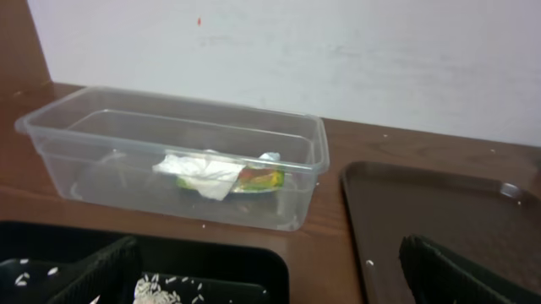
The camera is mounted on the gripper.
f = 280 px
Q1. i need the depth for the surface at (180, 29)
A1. roughly 54.8 cm

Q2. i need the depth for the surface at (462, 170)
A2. roughly 48.4 cm

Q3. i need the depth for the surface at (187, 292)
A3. roughly 24.2 cm

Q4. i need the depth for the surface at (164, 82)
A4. roughly 60.8 cm

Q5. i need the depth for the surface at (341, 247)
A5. roughly 30.8 cm

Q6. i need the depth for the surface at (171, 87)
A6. roughly 61.3 cm

